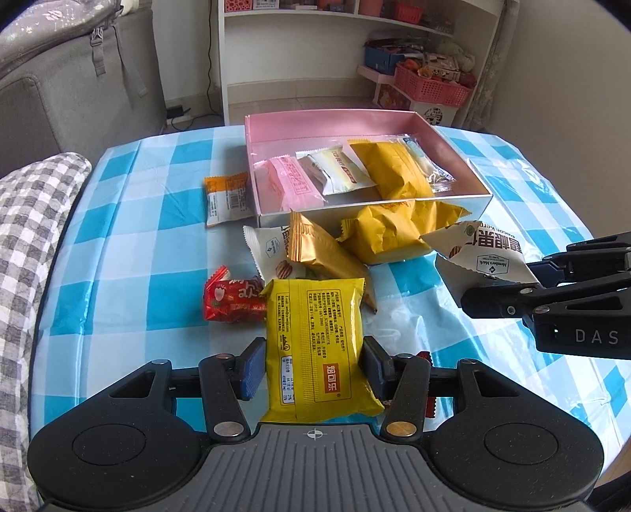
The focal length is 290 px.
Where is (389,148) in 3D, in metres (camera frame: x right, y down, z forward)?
(0.081, -0.138, 0.300)

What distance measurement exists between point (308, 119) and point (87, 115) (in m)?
0.395

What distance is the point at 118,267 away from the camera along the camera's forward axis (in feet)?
0.785

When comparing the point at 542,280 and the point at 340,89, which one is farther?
the point at 340,89

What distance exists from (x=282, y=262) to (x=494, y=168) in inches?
16.50

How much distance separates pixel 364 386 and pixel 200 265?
7.31 inches

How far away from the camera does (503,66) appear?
0.782 m

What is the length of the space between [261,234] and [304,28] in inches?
47.63

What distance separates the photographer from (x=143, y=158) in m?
0.334

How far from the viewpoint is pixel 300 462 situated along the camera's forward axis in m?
0.050

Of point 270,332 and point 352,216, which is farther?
point 352,216

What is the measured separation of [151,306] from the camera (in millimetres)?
223

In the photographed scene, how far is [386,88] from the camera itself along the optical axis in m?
1.113

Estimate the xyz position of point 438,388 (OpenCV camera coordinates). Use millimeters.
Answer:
(42, 40, 90)

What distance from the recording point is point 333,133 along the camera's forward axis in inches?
15.35

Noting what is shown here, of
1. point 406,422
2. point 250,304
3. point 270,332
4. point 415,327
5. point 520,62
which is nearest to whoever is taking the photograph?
point 406,422

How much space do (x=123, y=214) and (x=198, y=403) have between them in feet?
0.747

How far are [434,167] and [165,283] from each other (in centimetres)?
32.2

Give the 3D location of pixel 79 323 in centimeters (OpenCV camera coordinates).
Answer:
(-21.5, 4.6, 20.0)

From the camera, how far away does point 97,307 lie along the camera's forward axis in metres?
0.212

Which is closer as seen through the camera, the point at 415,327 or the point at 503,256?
the point at 503,256

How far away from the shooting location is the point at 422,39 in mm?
931

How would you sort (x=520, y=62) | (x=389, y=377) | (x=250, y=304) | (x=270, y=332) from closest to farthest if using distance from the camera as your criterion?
(x=389, y=377), (x=270, y=332), (x=250, y=304), (x=520, y=62)
